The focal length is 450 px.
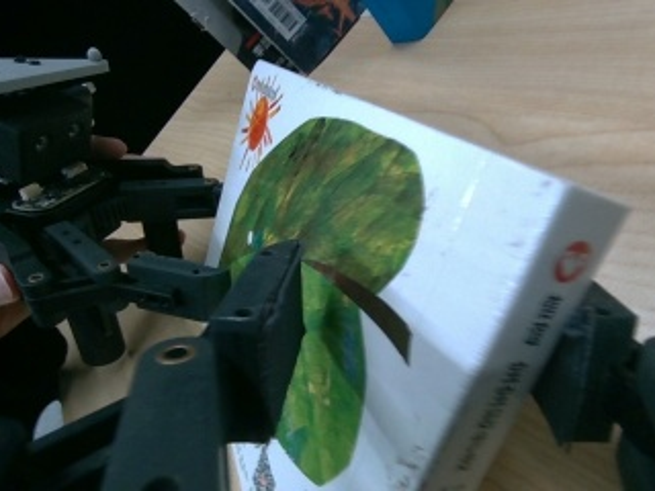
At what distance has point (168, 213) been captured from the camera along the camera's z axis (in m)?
0.241

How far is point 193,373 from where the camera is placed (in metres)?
0.063

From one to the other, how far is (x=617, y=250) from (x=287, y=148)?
10.6 centimetres

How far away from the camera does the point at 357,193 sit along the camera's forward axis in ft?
0.316

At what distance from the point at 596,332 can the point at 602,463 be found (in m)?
0.059

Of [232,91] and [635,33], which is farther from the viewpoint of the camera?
[232,91]

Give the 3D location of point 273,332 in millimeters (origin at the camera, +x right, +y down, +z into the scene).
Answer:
(-8, 14, 72)

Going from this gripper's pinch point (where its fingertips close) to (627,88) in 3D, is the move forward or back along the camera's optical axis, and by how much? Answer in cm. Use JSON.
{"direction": "forward", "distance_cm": 3.4}

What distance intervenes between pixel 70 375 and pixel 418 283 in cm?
33.0

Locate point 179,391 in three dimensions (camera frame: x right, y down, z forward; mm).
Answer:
(-19, 19, 59)

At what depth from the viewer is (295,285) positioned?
88 millimetres

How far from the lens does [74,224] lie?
0.214 m

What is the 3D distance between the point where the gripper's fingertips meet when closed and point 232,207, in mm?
103

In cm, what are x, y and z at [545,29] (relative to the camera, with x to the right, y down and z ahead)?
(9.6, -9.6, 18.8)

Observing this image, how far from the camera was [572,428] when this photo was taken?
0.067 m

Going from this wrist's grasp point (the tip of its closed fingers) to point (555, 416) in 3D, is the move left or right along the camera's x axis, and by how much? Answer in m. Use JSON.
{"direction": "right", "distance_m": 0.020}

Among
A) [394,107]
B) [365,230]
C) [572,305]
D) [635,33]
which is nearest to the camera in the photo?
[572,305]

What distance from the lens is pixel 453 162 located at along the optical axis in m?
0.074

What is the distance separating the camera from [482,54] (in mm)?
209

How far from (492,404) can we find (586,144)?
0.116 meters

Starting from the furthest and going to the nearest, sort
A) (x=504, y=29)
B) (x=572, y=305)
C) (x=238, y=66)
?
(x=238, y=66) → (x=504, y=29) → (x=572, y=305)

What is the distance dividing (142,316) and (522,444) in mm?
262

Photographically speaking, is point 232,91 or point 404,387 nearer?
point 404,387

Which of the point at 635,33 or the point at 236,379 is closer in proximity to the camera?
the point at 236,379

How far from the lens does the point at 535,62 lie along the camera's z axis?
18.2 cm

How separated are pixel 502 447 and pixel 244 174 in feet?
0.444

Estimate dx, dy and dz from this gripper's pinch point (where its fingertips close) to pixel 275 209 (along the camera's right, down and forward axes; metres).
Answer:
(-0.035, -0.018, 0.036)
